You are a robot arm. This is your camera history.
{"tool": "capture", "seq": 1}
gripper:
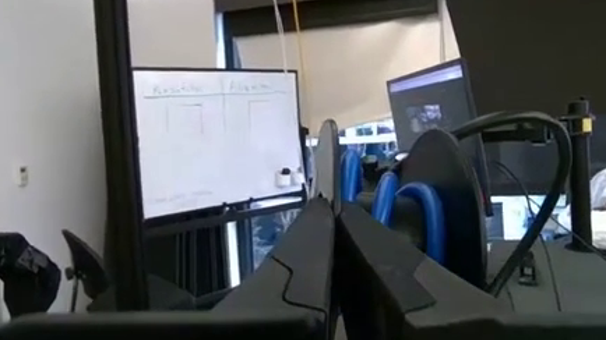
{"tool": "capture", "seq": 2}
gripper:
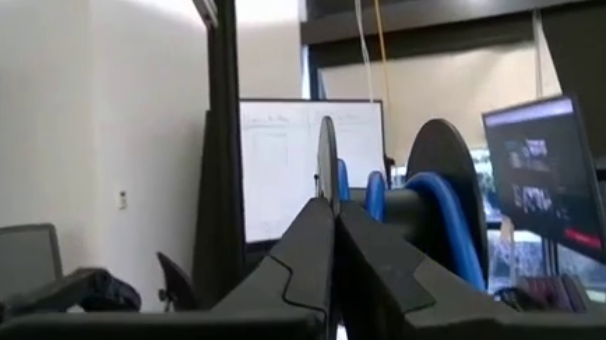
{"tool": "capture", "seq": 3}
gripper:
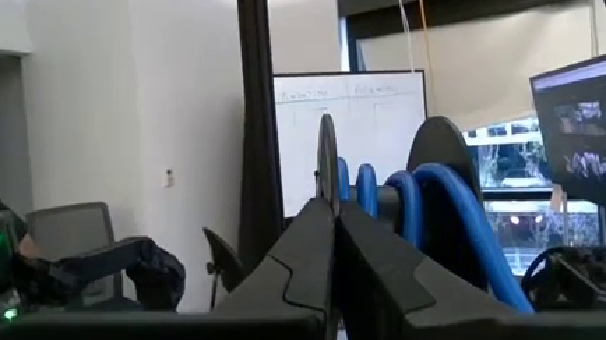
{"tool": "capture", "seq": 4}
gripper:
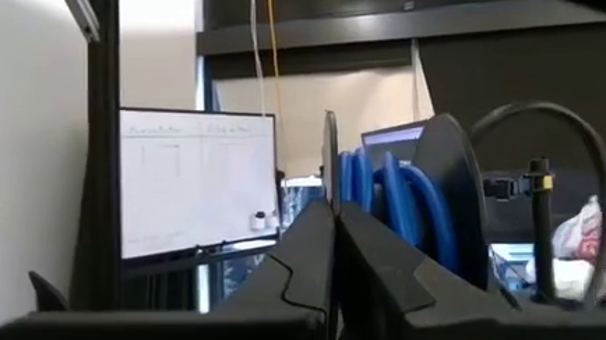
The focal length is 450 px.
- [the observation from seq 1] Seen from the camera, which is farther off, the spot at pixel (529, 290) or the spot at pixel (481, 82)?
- the spot at pixel (481, 82)
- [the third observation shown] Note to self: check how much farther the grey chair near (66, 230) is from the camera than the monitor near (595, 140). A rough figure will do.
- 1.5 metres
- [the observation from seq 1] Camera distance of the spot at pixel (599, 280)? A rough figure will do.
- 1.0 metres
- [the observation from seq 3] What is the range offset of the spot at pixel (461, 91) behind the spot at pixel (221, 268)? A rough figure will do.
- 1.2 metres
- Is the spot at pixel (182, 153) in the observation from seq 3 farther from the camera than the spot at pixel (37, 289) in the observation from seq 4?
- yes
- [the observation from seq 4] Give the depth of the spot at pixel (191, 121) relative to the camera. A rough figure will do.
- 3.1 metres
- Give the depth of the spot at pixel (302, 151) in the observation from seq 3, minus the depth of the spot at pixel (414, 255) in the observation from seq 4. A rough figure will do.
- 2.9 metres
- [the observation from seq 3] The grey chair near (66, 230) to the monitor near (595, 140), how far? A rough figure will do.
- 2.5 metres
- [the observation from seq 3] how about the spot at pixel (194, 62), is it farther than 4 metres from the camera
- no
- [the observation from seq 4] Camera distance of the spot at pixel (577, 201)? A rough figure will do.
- 3.1 metres
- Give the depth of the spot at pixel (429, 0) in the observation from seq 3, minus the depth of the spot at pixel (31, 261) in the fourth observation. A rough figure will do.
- 0.5 metres
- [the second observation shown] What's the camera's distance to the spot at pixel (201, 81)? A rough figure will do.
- 3.4 metres
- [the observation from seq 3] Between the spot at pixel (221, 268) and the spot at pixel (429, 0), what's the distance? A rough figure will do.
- 2.5 metres
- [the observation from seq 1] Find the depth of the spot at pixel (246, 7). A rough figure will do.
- 3.4 metres
